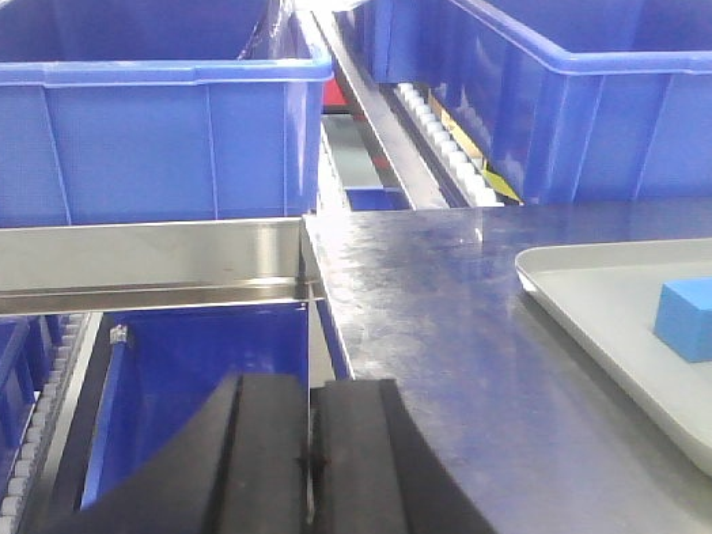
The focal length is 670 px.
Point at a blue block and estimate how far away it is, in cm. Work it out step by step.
Pixel: (700, 318)
Edge pixels: (699, 277), (699, 362)
Apparent size = 362 - 277 = 85 px
True size: about 4.9 cm
Depth = focal length * true size / apparent size = 670 * 4.9 / 85 = 38.6 cm
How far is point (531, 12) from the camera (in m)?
0.979
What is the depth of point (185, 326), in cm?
116.1
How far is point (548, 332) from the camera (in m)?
0.422
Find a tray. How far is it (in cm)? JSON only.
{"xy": [595, 307], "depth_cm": 44.0}
